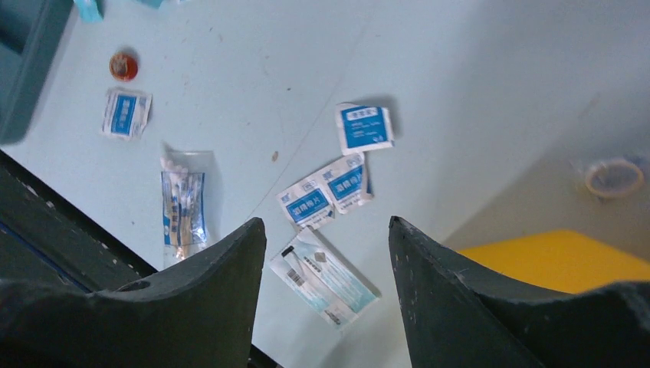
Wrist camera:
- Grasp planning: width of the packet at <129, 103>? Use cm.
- Approximately 4.4 centimetres
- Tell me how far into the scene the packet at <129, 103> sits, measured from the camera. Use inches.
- Approximately 13.0 inches
